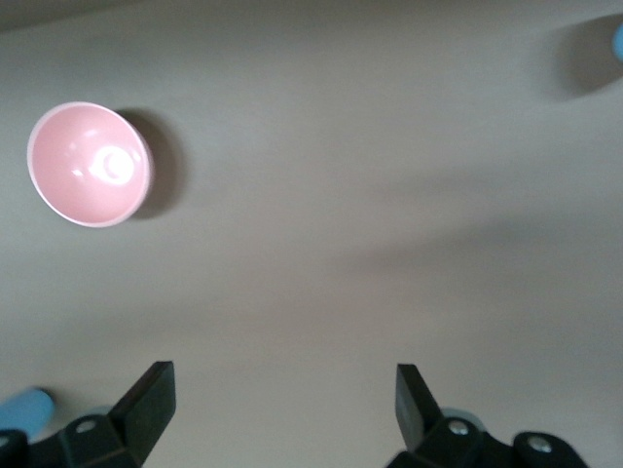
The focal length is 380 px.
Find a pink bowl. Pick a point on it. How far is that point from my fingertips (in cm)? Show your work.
Where the fingertips would meet: pixel (289, 372), depth ~ 16.4 cm
Pink bowl: pixel (90, 160), depth ~ 45.2 cm
Ahead = object depth - fingertip depth = 45.2 - 16.4 = 28.8 cm
Right of the fingertips ~ -26.0 cm
Down from the fingertips ~ -15.1 cm
Distance = sqrt(ahead**2 + right**2 + down**2) = sqrt(28.8**2 + (-26.0)**2 + (-15.1)**2) = 41.6 cm
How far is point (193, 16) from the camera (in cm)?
42.5
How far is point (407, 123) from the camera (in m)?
0.44
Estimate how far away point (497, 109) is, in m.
0.44
